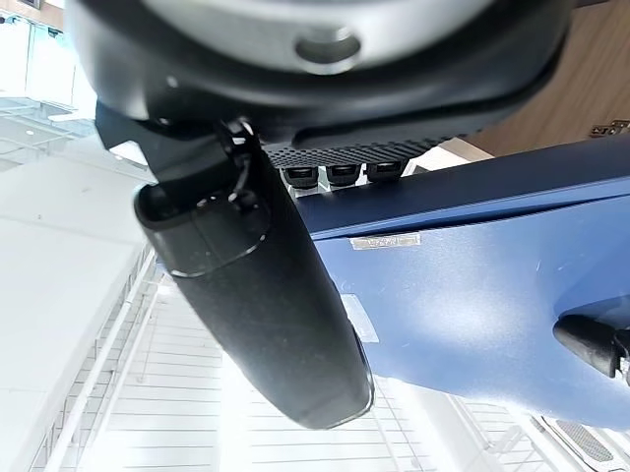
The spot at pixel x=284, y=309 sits seventy millimetres from the camera.
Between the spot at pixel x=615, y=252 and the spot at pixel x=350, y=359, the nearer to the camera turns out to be the spot at pixel x=350, y=359.
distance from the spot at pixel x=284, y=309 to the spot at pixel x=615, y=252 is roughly one hundred twenty-three millimetres
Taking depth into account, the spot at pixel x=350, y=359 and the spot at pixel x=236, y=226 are fifty-three millimetres apart.
